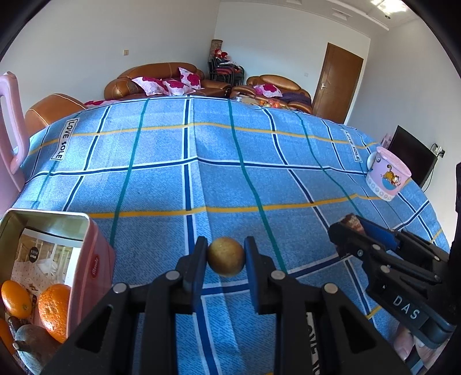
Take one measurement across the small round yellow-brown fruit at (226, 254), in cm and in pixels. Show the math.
True size ≈ 2.7 cm
Opposite edges: (226, 236), (226, 277)
Size in pixels = 277 − 236 = 41 px
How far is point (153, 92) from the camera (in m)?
1.66
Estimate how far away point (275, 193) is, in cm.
21.2
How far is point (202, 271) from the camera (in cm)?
9.5
